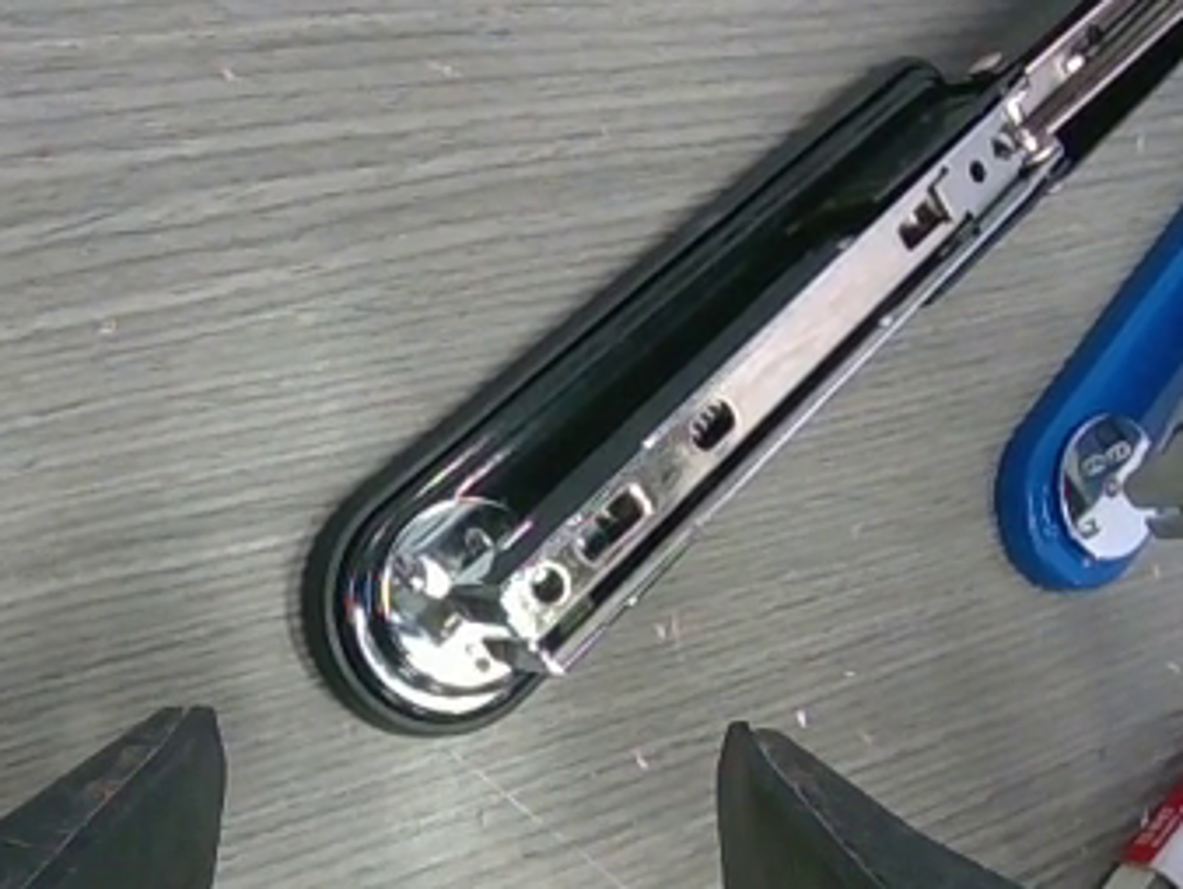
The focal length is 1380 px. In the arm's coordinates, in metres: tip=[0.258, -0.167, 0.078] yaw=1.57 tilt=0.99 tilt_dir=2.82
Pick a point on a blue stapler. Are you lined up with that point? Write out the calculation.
Blue stapler: pixel (1163, 432)
Where the gripper would land, going straight down: (281, 709)
Error right in the image ≈ 0.165 m
Error up in the image ≈ 0.051 m
Image right, in the arm's axes = (cos(yaw), sin(yaw)) = (cos(1.57), sin(1.57)) = (0.001, 1.000)
Image up, in the arm's axes = (-sin(yaw), cos(yaw)) = (-1.000, 0.001)
Move = error right · image right + error up · image up = 0.165 · (0.001, 1.000) + 0.051 · (-1.000, 0.001) = (-0.051, 0.165) m
Goal = tip + move = (0.258, -0.167) + (-0.051, 0.165) = (0.207, -0.002) m
Length of the move = √((-0.051)² + 0.165²) = 0.173 m
Lined up (within 0.02 m)? 0.173 ≥ 0.02, so no
